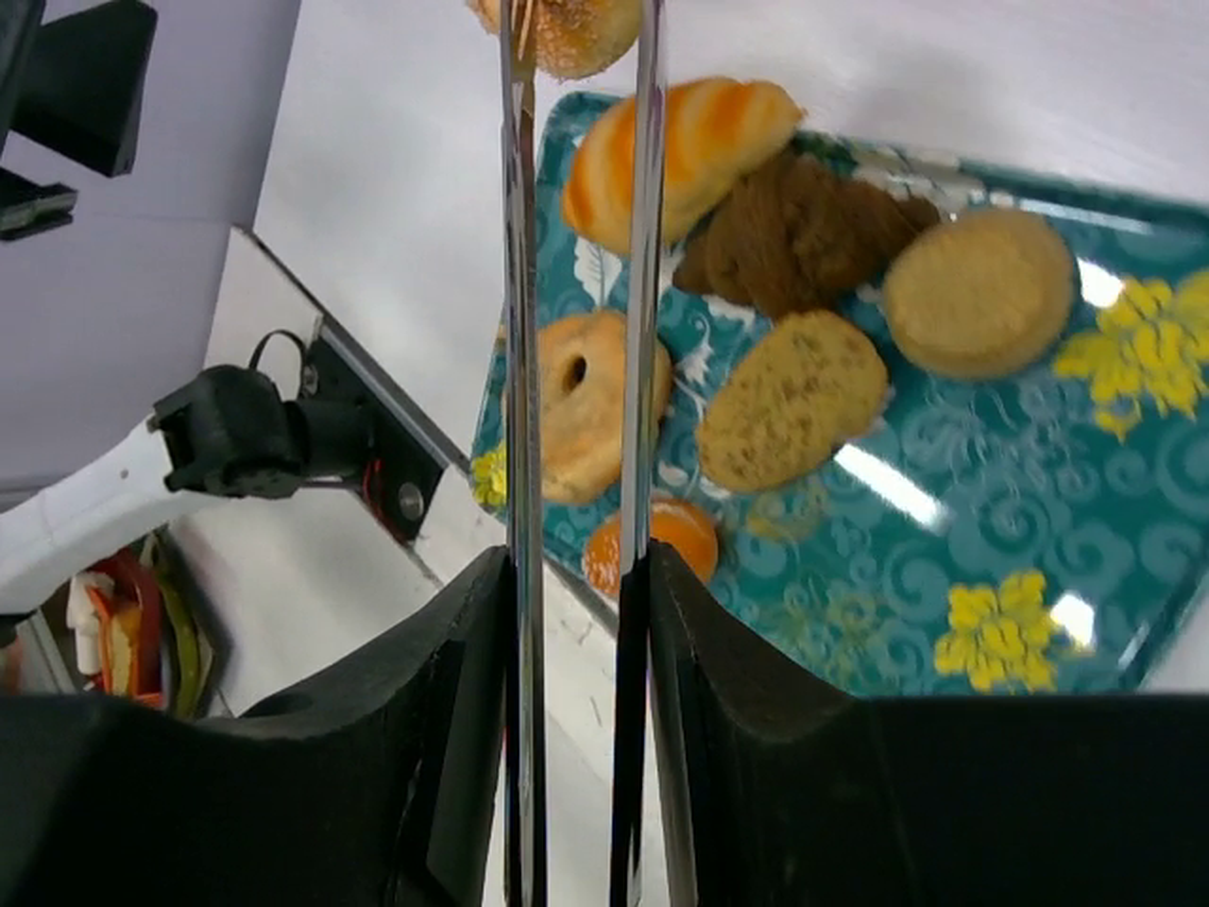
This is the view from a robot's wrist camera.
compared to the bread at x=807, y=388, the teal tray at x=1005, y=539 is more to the right in this shot.
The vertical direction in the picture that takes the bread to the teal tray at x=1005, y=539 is down.
